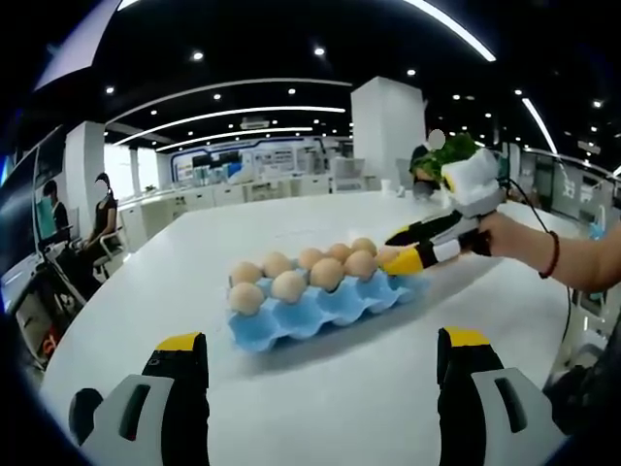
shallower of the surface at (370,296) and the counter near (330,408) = The counter near (330,408).
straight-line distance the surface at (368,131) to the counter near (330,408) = 159.0 inches.
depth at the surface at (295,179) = 112.1 inches.
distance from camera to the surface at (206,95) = 127.8 inches.
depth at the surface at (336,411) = 4.8 inches.
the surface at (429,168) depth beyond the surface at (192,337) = 27.7 inches.
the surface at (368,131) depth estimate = 135.2 inches.
